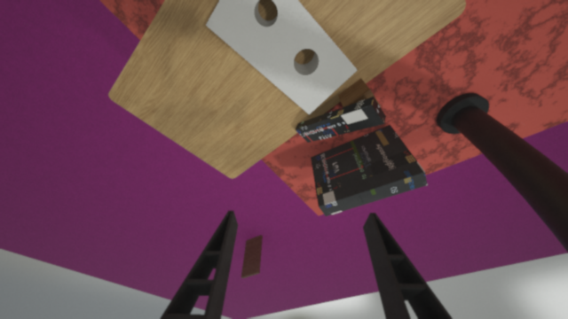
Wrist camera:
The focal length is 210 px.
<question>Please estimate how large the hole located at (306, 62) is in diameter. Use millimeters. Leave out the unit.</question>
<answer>40</answer>
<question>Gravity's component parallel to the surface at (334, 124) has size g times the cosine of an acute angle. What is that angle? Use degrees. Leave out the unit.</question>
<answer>61</answer>
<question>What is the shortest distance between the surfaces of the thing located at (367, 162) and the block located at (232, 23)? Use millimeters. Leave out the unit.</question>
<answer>144</answer>
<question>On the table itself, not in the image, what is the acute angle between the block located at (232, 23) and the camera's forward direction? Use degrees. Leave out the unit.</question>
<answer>48</answer>
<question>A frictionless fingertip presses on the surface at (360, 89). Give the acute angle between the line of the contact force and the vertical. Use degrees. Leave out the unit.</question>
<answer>89</answer>
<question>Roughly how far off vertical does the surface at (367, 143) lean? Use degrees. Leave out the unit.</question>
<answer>0</answer>
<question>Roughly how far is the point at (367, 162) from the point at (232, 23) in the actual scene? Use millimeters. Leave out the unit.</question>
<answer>345</answer>
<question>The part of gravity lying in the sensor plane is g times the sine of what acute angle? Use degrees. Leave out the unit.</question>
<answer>41</answer>
